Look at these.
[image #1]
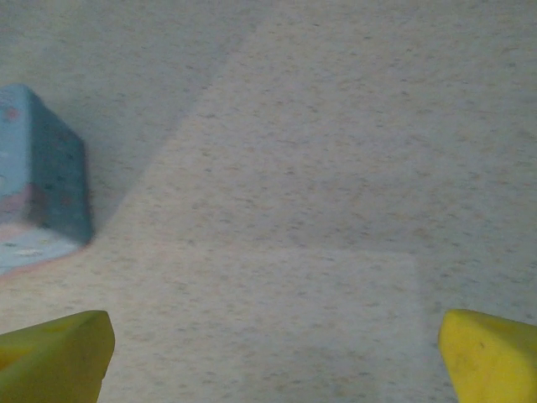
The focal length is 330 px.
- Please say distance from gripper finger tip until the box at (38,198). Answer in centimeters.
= 21.6
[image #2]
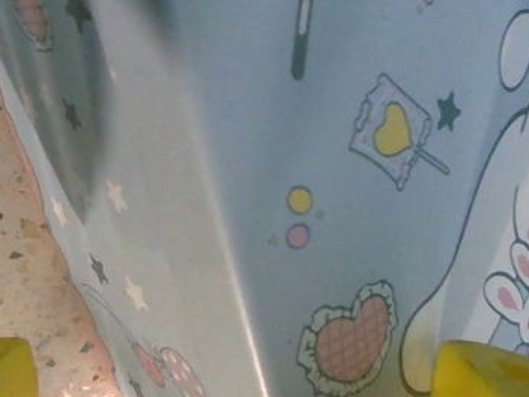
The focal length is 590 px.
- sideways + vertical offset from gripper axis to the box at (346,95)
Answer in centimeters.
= right by 1.3, up by 4.8
